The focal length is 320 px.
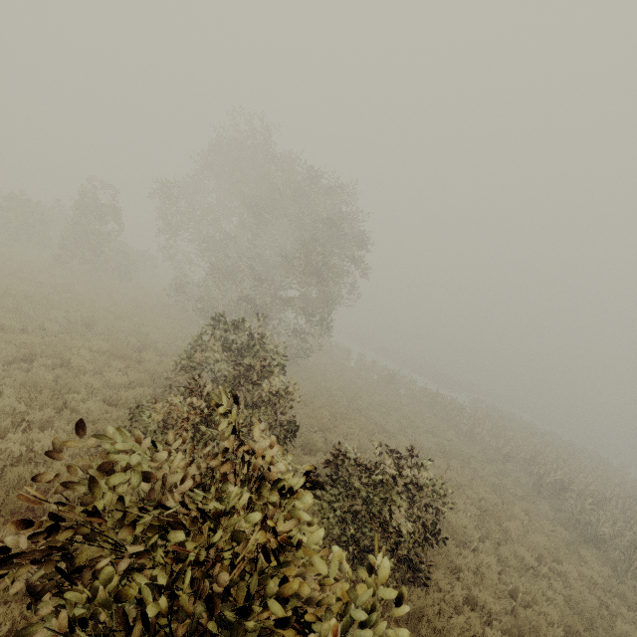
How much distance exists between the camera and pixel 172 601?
7.14 ft

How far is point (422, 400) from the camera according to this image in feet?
85.8

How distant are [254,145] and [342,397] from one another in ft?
59.6

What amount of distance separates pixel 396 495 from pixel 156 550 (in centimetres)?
541

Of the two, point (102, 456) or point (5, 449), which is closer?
point (102, 456)

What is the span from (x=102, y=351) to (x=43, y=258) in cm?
1484

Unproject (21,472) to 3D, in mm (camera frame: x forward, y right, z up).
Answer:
(5246, -4894, -2533)

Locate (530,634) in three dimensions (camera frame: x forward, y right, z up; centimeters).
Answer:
(636, 422, -631)

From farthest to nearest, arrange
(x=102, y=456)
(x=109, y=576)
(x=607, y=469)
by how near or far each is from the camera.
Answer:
(x=607, y=469)
(x=102, y=456)
(x=109, y=576)

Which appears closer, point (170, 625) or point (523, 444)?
point (170, 625)

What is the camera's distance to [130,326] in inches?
595

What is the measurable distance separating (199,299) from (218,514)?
2033 centimetres

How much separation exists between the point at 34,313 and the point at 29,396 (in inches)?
230

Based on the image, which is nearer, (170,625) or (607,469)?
(170,625)

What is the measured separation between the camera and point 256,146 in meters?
22.4

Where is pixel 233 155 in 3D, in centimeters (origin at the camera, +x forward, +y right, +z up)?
(2116, -565, 1081)

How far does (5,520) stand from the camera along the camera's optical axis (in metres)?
4.86

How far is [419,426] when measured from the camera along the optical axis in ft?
62.4

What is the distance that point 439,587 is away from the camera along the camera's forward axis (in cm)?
691

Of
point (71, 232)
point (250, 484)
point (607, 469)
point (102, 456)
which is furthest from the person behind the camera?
point (607, 469)

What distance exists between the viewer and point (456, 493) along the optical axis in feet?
38.1

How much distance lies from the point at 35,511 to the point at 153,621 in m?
5.20
